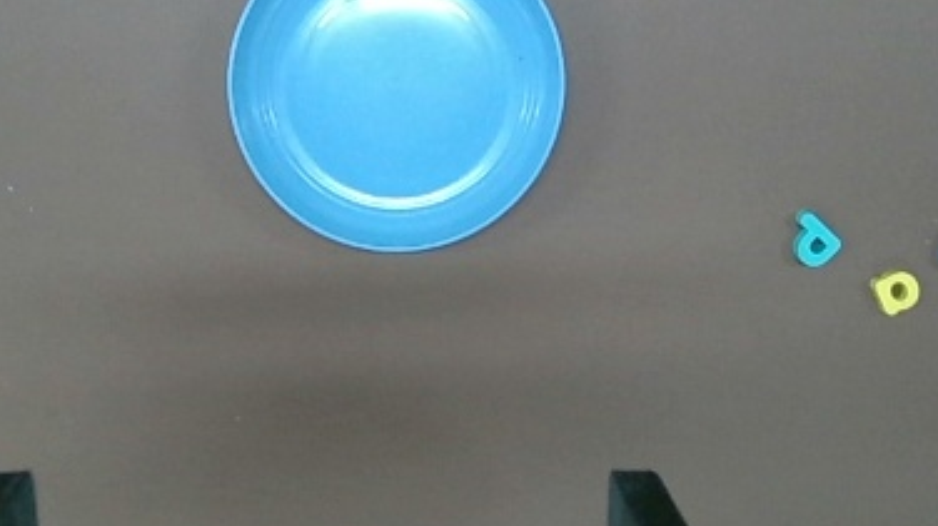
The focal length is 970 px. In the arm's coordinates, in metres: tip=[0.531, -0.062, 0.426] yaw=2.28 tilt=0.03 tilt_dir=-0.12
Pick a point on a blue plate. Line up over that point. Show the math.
Blue plate: pixel (397, 86)
Spot straight below the gripper: (388, 153)
Gap right in the picture ≈ 0.006 m
Gap up in the picture ≈ 0.041 m
Picture right, in the arm's axes = (cos(yaw), sin(yaw)) = (cos(2.28), sin(2.28)) = (-0.651, 0.759)
Picture up, in the arm's axes = (-sin(yaw), cos(yaw)) = (-0.759, -0.651)
Move = gap right × picture right + gap up × picture up = 0.006 × (-0.651, 0.759) + 0.041 × (-0.759, -0.651) = (-0.035, -0.022) m
New position = tip + move = (0.531, -0.062) + (-0.035, -0.022) = (0.496, -0.084) m
Length of the move = √((-0.035)² + (-0.022)²) = 0.041 m
Lined up already (within 0.02 m)? 0.041 ≥ 0.02, so no
